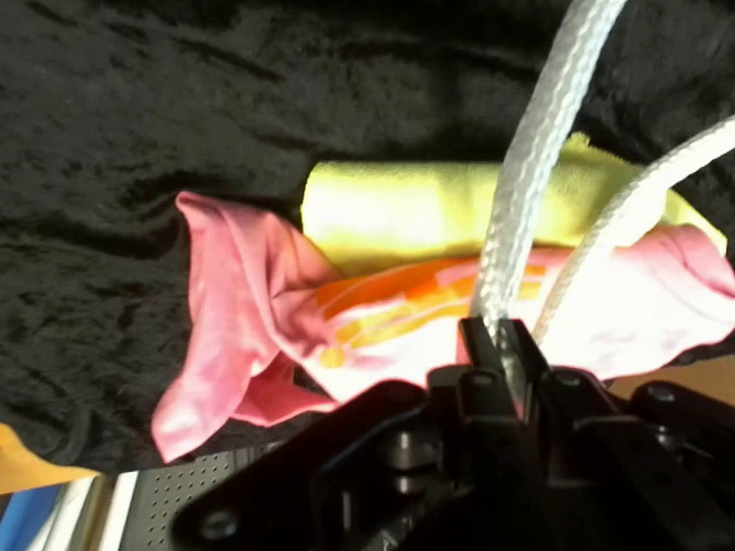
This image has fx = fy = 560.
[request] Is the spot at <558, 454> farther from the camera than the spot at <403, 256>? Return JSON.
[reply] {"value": false}
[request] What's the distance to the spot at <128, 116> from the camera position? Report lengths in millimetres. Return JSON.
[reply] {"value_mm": 253}
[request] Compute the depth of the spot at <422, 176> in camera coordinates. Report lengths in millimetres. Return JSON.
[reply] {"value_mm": 267}
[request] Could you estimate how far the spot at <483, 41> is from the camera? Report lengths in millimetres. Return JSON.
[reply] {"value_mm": 233}
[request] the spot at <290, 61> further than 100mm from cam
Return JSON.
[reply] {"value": true}
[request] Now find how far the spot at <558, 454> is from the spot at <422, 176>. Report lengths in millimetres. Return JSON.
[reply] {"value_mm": 172}
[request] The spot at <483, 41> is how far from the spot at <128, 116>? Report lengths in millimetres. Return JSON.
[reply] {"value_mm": 157}
